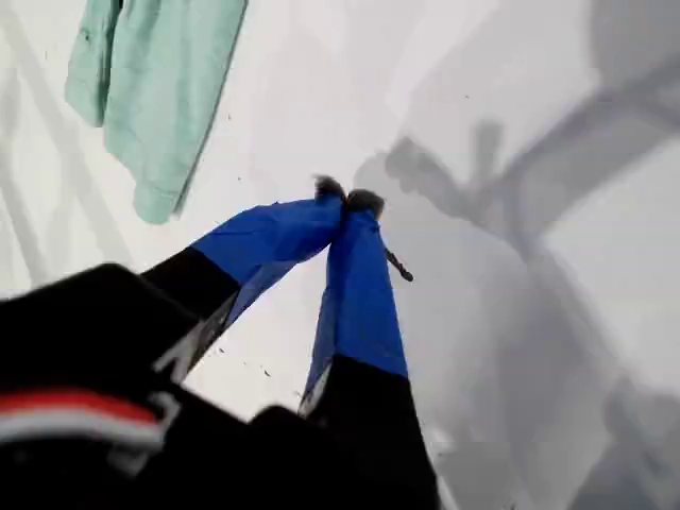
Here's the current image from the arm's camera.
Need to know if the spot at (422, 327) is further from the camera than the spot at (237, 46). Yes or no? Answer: No
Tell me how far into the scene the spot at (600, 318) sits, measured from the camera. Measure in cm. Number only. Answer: 14.8
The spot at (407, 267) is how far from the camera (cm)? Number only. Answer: 18.8
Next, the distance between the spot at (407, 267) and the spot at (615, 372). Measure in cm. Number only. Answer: 7.2
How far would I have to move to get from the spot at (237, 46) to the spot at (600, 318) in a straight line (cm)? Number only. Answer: 17.7
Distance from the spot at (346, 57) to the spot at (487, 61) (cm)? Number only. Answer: 5.5
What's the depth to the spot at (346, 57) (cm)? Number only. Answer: 18.7
